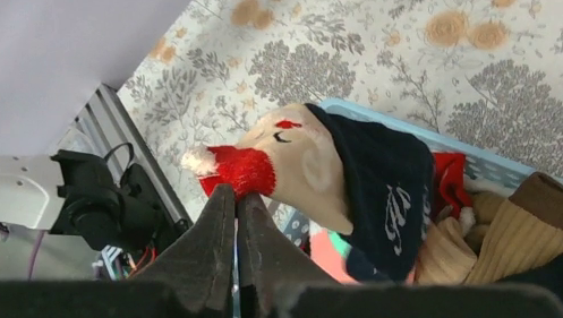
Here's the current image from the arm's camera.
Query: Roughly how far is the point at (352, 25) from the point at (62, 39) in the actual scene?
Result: The distance is about 44.9 centimeters.
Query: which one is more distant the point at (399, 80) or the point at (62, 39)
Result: I'd go with the point at (62, 39).
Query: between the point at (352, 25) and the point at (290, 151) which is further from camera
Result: The point at (352, 25) is the farther one.
